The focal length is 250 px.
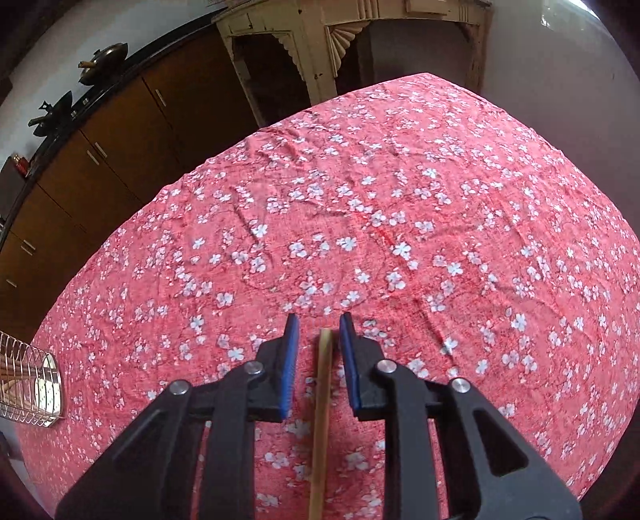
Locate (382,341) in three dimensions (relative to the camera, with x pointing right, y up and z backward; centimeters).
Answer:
(3.3, -4.3, -12.2)

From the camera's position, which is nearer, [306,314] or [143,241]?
[306,314]

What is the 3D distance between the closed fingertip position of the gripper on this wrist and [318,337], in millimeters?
5

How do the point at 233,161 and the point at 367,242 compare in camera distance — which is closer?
the point at 367,242

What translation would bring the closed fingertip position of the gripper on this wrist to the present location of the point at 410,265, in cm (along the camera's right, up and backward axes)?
(5.3, 3.4, -1.1)

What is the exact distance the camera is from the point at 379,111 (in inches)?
8.93

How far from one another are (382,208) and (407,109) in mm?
159

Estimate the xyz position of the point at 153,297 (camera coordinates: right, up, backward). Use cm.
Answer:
(-13.0, -2.8, -16.0)

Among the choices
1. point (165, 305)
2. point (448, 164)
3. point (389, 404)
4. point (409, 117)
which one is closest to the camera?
point (389, 404)

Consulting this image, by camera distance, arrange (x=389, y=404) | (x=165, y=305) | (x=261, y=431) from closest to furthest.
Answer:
(x=389, y=404), (x=261, y=431), (x=165, y=305)

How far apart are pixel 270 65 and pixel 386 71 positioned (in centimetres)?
67.9

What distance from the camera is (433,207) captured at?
6.21 inches

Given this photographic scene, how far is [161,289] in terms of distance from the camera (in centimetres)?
16.2

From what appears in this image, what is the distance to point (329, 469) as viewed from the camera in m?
0.093

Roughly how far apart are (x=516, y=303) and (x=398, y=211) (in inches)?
4.03

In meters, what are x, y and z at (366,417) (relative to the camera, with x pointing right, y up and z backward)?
(0.015, -0.050, -0.066)

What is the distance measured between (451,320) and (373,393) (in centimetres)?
7.6

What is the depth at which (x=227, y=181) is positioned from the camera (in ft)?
0.675

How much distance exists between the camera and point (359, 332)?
127 mm

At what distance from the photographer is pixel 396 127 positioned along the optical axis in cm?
20.9

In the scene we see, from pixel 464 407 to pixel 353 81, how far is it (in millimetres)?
1404

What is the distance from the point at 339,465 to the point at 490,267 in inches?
5.73

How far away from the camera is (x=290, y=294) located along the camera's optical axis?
14.5cm

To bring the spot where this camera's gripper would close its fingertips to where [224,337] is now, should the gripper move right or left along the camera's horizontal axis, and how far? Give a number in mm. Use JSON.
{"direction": "left", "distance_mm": 59}

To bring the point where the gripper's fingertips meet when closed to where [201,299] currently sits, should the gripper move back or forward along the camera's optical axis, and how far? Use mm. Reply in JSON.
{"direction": "forward", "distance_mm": 24}

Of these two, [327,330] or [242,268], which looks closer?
[327,330]

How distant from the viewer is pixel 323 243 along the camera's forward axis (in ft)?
0.519
